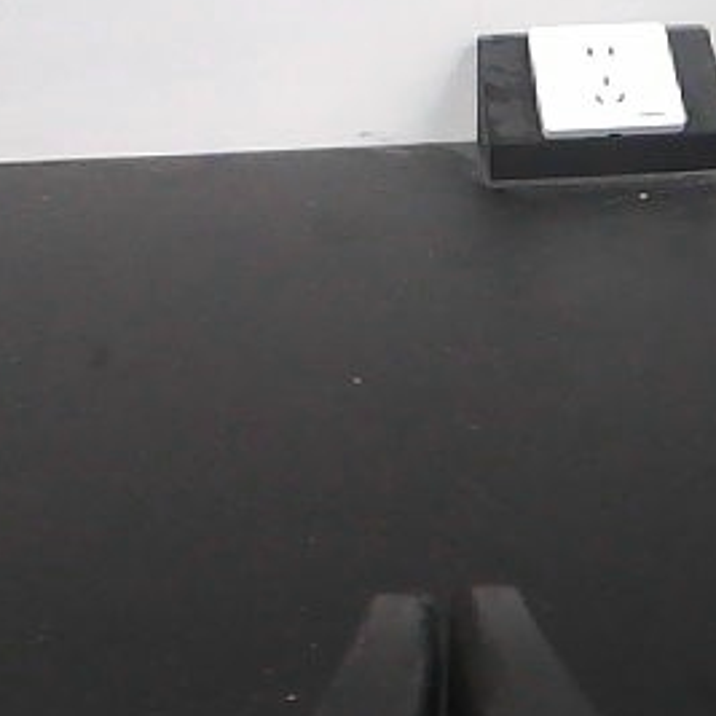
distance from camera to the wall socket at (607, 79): 0.810 m
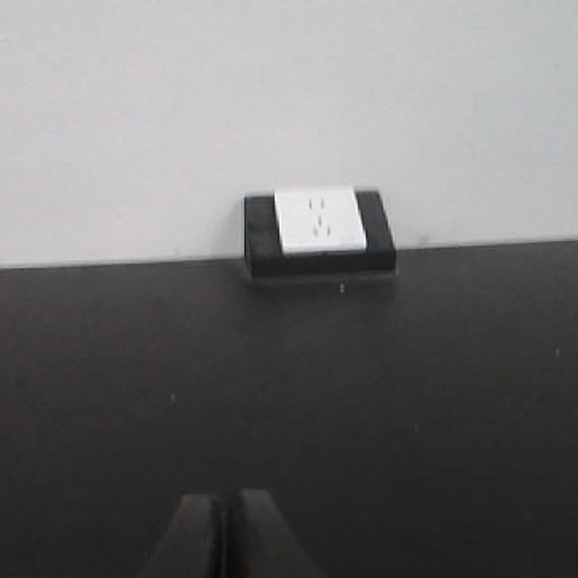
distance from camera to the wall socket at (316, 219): 0.819 m
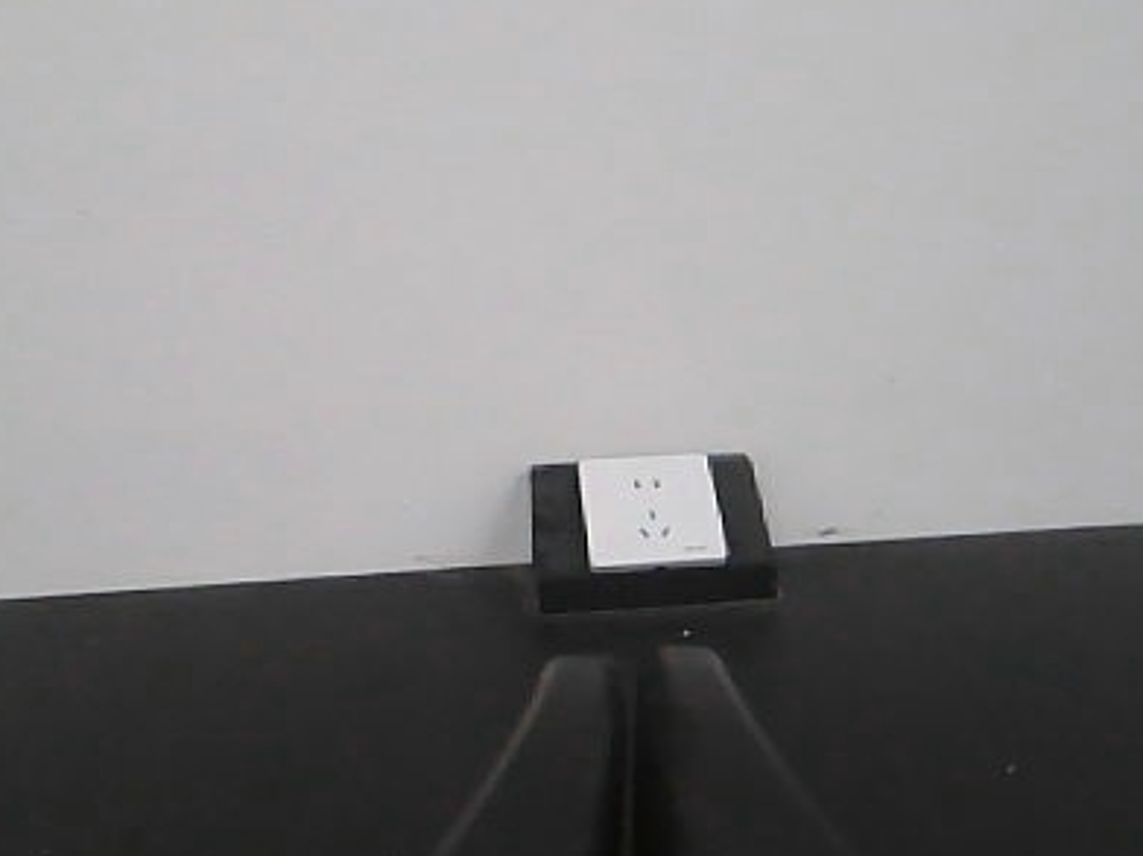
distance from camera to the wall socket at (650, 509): 0.921 m
